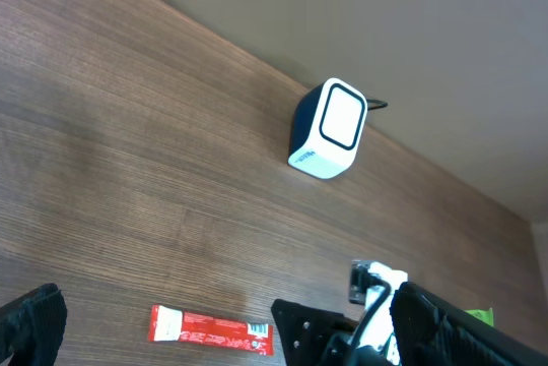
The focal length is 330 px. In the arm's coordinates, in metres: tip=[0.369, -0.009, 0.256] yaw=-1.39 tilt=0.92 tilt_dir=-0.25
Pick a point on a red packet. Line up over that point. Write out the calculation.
Red packet: at (176, 325)
Going straight down, the gripper lands at: (94, 302)
Offset right in the image ≈ 0.085 m
Offset up in the image ≈ -0.023 m
Image right, in the arm's axes = (cos(yaw), sin(yaw)) = (cos(-1.39), sin(-1.39)) = (0.180, -0.984)
Image up, in the arm's axes = (-sin(yaw), cos(yaw)) = (0.984, 0.180)
Move = offset right · image right + offset up · image up = 0.085 · (0.180, -0.984) + (-0.023) · (0.984, 0.180) = (-0.007, -0.088) m
New position = tip + move = (0.369, -0.009) + (-0.007, -0.088) = (0.362, -0.097) m
Distance to move = √((-0.007)² + (-0.088)²) = 0.088 m
Lined up before moving (within 0.02 m)? 0.088 ≥ 0.02, so no
